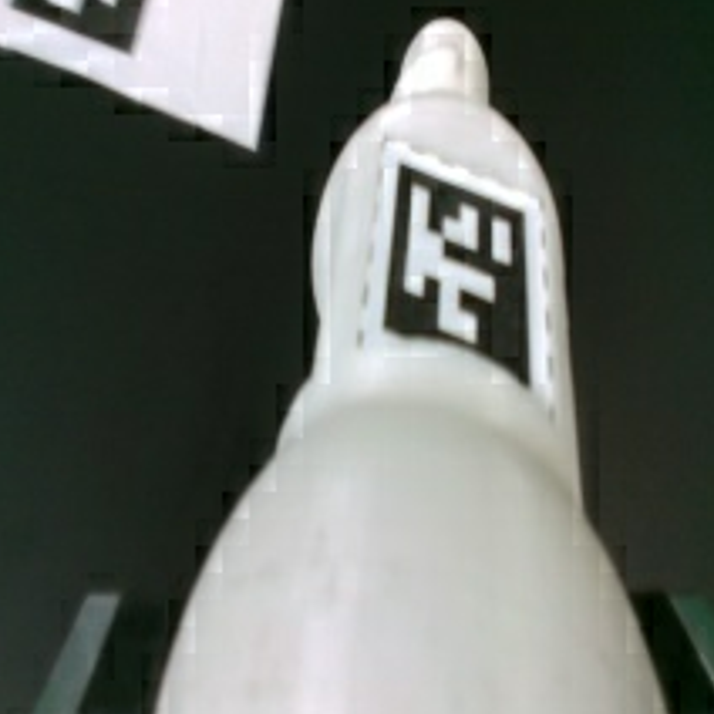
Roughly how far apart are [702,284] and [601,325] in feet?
0.155

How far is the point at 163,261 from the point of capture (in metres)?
0.179

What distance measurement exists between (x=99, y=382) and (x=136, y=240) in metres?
0.030

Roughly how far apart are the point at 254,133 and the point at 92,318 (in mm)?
67

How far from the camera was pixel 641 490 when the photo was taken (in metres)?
0.181

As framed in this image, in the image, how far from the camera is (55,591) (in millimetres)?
149

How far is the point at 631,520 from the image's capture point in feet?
0.583

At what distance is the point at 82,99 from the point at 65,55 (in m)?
0.013

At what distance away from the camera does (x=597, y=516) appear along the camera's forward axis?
0.176 meters

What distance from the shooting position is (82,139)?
0.187m

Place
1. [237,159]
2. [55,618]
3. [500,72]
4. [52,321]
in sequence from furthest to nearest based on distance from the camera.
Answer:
[500,72]
[237,159]
[52,321]
[55,618]

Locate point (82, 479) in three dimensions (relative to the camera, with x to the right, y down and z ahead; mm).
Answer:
(-80, 20, 157)

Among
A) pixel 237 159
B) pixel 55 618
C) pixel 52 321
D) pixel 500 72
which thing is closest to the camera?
pixel 55 618

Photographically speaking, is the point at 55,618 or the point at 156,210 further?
the point at 156,210

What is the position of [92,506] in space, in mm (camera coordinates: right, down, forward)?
(-77, 24, 156)

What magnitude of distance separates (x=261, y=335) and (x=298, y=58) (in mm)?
71

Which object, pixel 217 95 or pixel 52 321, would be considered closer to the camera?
pixel 52 321

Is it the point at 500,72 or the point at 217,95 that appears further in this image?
the point at 500,72

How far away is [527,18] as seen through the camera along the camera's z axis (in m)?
0.234

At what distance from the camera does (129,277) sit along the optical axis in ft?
0.578

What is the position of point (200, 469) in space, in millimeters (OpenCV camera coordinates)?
(-48, 19, 163)

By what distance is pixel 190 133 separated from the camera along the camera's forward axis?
0.194 meters
